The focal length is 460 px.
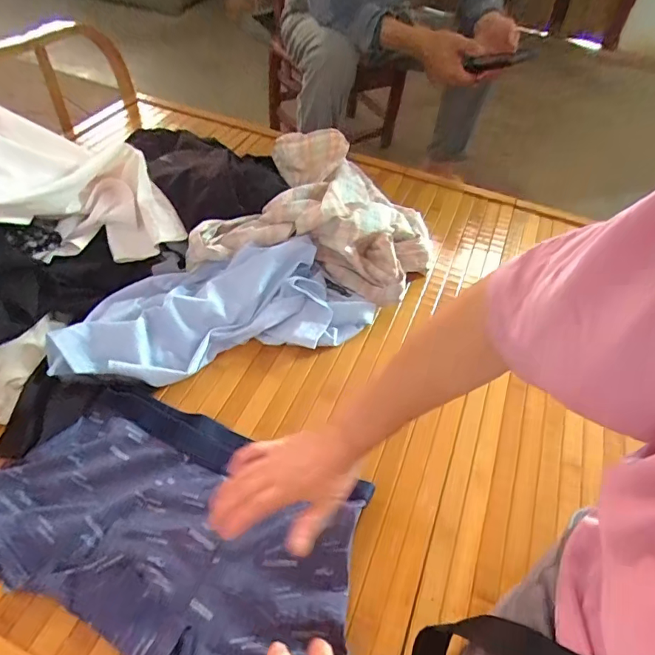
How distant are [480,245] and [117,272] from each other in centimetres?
73.6

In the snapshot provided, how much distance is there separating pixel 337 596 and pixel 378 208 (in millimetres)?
536

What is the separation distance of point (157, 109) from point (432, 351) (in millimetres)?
964

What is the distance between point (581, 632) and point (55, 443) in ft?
1.763

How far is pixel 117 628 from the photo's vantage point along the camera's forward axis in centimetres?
41.6

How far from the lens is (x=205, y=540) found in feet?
1.557

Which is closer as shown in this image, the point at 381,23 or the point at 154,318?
the point at 154,318

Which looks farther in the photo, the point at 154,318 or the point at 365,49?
the point at 365,49

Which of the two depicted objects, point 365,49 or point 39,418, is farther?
point 365,49

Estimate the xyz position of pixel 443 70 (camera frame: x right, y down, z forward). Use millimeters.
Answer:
(247, -544, 966)

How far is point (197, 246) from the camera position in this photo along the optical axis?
648 mm

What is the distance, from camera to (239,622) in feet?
1.415

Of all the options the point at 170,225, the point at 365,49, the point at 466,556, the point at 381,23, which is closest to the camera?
the point at 466,556

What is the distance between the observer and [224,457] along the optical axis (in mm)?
536

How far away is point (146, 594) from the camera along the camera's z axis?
0.436 m

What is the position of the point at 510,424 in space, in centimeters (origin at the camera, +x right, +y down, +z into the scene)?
(21.5, 11.4, 53.6)

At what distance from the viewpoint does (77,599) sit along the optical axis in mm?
427

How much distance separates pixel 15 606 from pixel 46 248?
41.5 centimetres

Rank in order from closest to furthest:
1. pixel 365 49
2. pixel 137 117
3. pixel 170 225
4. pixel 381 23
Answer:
pixel 170 225, pixel 381 23, pixel 365 49, pixel 137 117

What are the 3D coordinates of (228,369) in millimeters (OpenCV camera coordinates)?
(-134, 56, 616)

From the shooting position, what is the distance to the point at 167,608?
432 millimetres

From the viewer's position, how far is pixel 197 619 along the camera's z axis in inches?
16.94

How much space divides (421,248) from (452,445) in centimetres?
33.4
